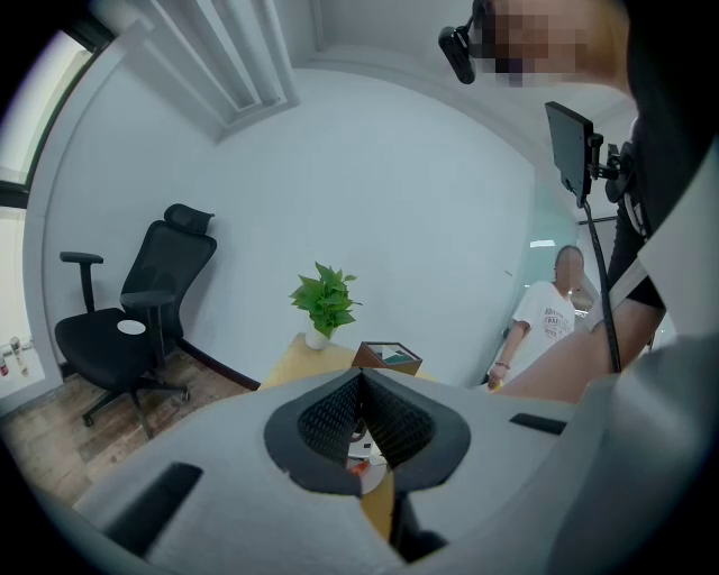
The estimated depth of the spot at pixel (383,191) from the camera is 92.3 cm.
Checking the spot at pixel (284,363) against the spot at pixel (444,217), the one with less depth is the spot at pixel (284,363).
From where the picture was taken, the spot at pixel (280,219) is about 92.0 cm away.
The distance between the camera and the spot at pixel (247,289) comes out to 95.1 cm.
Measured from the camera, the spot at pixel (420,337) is 101.5 cm away.
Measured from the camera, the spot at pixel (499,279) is 100.2 cm away.
